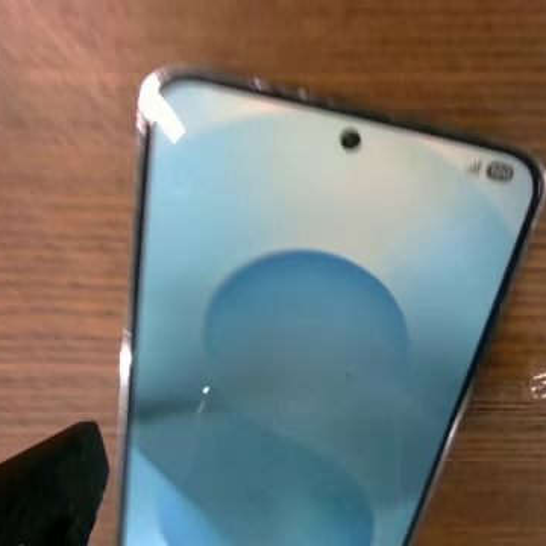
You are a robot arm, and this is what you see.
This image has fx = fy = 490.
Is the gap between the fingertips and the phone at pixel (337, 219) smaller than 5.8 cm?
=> yes
